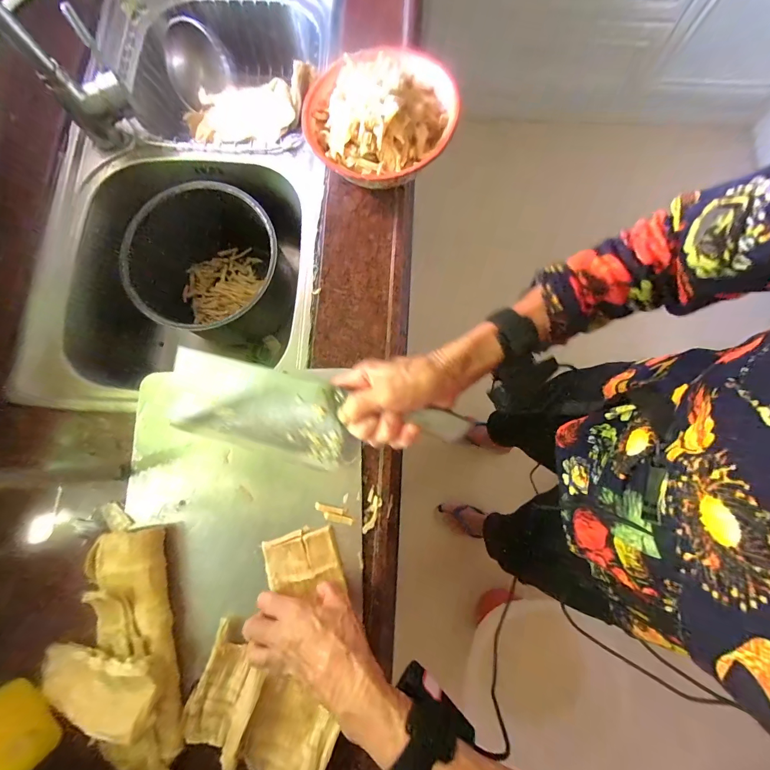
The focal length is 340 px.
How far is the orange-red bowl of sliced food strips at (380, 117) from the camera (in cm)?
44.7
